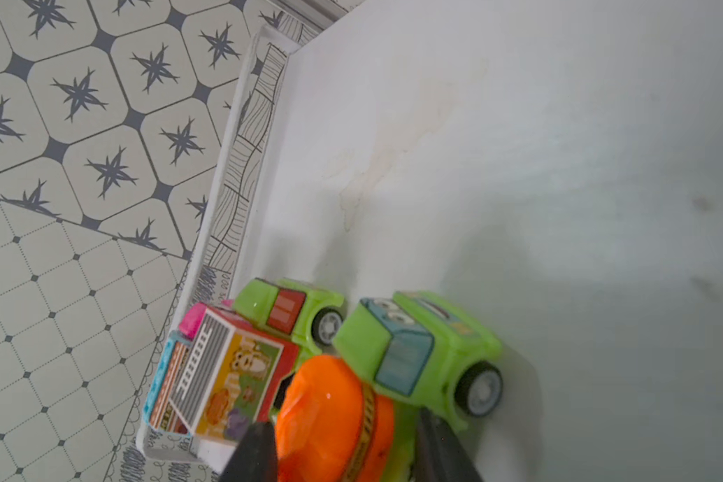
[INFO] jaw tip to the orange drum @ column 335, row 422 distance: 0.5 centimeters
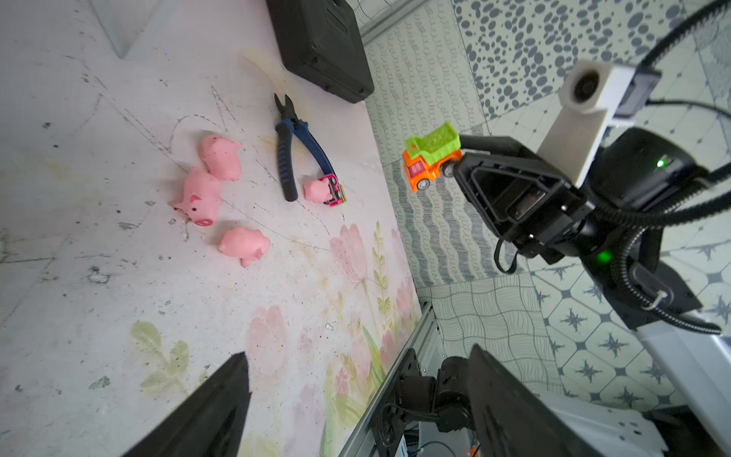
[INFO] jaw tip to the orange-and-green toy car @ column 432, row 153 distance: 15.1 centimeters
